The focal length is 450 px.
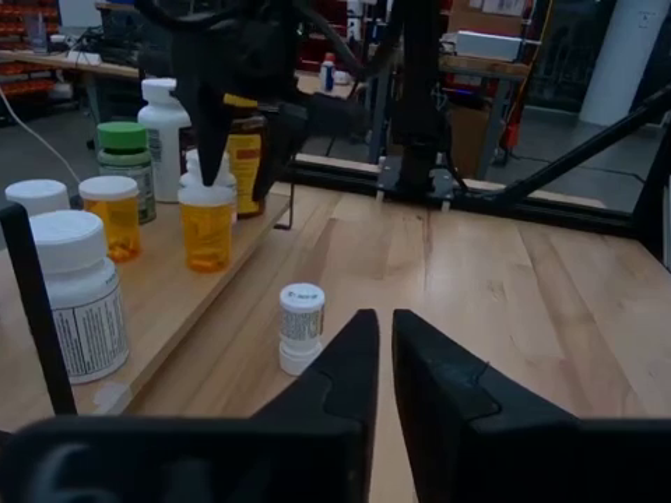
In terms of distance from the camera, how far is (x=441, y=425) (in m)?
0.070

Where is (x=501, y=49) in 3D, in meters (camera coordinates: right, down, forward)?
(0.830, -1.011, 2.237)

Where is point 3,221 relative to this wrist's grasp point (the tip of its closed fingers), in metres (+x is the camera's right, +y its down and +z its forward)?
(-0.139, -0.031, 0.064)

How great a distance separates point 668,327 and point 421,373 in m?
0.530

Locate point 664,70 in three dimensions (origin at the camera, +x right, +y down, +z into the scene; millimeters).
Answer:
(3223, -1772, 4297)

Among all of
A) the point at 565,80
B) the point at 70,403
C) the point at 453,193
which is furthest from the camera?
the point at 565,80

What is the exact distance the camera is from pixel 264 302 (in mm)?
450

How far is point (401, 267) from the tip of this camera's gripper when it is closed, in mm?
437

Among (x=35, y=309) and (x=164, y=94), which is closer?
(x=35, y=309)

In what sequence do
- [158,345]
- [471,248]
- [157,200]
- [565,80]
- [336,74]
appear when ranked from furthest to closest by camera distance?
[565,80]
[336,74]
[471,248]
[157,200]
[158,345]

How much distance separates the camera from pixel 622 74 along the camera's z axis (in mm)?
4299

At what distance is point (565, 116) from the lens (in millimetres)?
5054

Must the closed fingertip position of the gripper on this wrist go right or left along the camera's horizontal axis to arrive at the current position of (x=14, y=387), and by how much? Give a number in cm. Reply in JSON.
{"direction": "left", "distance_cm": 20.2}

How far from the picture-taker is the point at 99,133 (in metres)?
0.436

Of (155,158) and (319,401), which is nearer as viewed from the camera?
(319,401)

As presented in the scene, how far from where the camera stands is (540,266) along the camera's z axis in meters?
0.579

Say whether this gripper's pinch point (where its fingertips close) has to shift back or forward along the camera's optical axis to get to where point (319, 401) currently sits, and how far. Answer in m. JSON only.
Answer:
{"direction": "back", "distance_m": 0.046}

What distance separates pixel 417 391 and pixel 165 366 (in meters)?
0.318

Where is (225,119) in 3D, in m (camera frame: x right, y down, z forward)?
(-0.092, -0.111, 0.384)

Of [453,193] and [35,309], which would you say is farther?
[453,193]

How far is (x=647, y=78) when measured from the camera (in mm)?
4380

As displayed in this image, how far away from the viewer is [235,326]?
411 millimetres

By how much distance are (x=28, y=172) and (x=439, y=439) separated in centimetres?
343.9

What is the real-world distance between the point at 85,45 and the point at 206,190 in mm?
2578

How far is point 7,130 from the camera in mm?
3623

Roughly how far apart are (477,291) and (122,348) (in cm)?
36.9

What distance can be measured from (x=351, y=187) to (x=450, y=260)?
253mm
